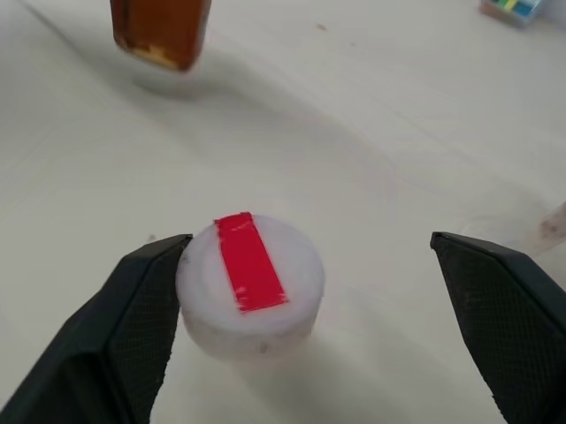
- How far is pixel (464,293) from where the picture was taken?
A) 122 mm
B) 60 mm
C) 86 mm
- C)
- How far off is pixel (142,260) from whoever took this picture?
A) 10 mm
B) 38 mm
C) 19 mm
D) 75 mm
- D)
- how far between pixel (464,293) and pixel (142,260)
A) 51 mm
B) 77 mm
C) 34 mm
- B)
